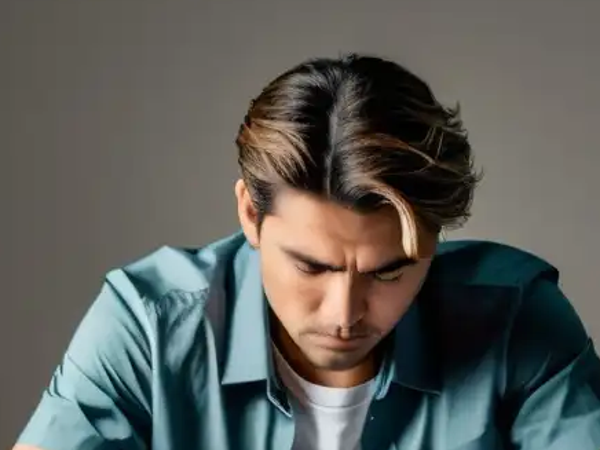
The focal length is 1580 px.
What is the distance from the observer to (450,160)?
1.63m

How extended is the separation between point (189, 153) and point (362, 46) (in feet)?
1.41

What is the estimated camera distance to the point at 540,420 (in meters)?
1.76

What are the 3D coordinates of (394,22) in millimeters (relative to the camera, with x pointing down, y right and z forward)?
(-420, 196, 3330)

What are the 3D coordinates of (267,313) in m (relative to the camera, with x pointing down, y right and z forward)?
(0.10, -0.04, 1.80)

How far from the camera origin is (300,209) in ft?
5.24

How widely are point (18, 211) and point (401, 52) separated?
86 cm

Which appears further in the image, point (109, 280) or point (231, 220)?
point (231, 220)

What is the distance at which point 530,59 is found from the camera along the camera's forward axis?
334cm

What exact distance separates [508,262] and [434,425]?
0.22 metres

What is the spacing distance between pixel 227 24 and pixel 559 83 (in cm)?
70

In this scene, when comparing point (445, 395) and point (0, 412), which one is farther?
point (0, 412)

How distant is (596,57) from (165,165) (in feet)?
3.04

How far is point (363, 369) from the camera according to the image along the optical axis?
6.00ft

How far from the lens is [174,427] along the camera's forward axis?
5.82 ft

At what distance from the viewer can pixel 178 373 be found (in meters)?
1.78

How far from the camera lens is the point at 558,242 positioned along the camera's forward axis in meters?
3.30

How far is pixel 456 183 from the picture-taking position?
1.62 meters

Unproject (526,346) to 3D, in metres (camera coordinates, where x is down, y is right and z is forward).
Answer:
(0.14, 0.26, 1.81)

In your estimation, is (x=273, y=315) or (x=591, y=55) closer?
(x=273, y=315)

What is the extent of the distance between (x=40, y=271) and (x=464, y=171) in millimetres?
1751
